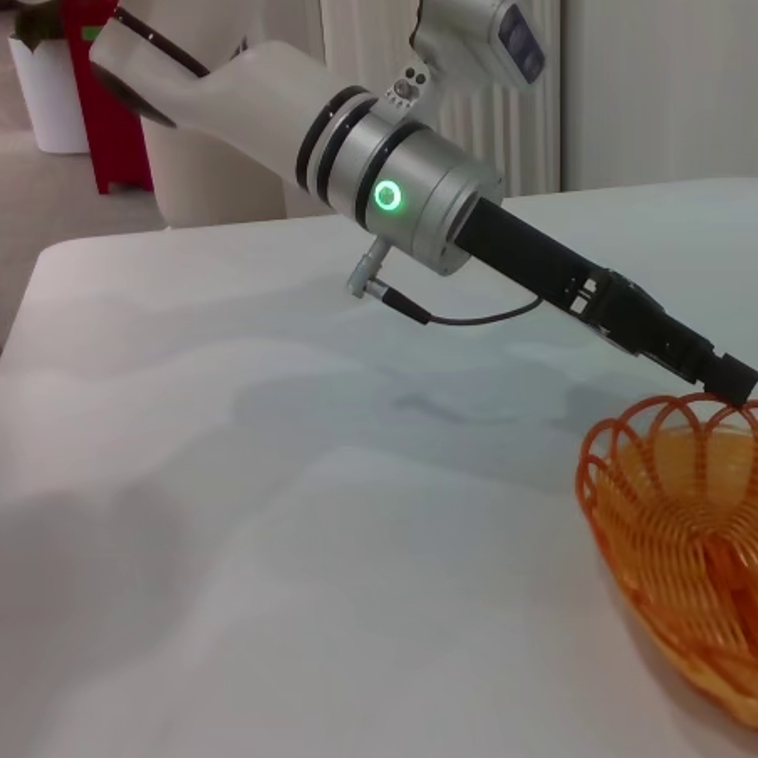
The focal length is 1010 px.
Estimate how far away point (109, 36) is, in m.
0.45
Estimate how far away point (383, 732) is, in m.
0.36
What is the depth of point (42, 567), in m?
0.44
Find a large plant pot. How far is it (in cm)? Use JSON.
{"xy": [44, 71], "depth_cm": 285.7}
